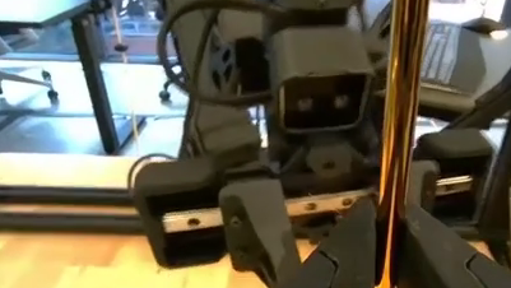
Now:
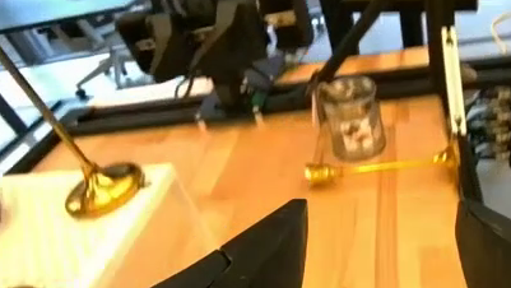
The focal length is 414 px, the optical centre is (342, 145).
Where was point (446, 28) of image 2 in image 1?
out of view
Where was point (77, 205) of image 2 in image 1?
out of view
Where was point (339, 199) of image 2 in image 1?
out of view
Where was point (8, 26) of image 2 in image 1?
out of view
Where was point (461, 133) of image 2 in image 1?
out of view
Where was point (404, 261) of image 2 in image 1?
out of view
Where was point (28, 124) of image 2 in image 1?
out of view
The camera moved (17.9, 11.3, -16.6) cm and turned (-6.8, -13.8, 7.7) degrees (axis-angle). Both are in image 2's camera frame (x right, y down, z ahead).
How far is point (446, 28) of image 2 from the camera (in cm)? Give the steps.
In image 1: out of view, so can't triangulate
Depth by eye ≈ 59.7 cm
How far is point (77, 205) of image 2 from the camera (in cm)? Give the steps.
In image 1: out of view, so can't triangulate
Depth by eye ≈ 34.8 cm
